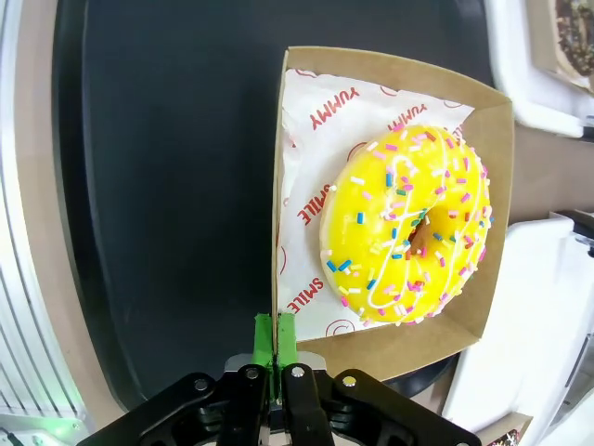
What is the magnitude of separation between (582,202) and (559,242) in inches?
2.66

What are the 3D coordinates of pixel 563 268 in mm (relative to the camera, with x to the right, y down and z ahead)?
(296, 43, 287)

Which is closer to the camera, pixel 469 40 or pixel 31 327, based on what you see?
pixel 469 40

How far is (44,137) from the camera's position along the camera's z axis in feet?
0.457

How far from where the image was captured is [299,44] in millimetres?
166

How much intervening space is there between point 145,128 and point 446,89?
0.496ft

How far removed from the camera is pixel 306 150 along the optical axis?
13.5 cm

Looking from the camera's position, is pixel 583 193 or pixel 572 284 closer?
pixel 583 193

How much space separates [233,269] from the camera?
0.620ft

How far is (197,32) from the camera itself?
0.150 meters

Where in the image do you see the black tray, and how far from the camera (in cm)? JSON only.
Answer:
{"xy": [168, 186], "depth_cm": 16.8}

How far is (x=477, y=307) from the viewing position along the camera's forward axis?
0.173m

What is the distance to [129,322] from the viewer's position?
0.180 meters

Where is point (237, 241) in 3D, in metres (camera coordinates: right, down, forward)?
(-0.034, 0.006, 0.185)

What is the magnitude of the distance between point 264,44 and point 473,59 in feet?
0.491

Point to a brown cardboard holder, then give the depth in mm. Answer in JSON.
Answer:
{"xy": [371, 348], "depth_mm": 167}

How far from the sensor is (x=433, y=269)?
13.6cm

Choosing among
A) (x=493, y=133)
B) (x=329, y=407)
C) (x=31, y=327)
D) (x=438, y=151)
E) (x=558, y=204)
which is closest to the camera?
(x=329, y=407)

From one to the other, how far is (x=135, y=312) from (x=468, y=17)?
11.72 inches
